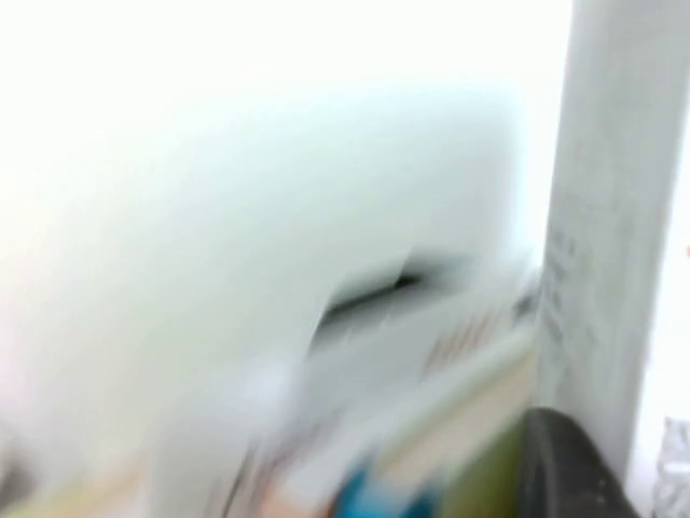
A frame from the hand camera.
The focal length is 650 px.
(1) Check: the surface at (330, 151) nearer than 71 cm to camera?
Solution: yes
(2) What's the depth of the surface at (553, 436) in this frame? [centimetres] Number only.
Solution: 9.8
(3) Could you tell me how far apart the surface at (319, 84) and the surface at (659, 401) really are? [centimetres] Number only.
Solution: 23.0
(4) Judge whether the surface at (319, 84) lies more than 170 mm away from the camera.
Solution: yes
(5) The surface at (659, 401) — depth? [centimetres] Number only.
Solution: 9.0
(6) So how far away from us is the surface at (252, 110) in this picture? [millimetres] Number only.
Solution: 282
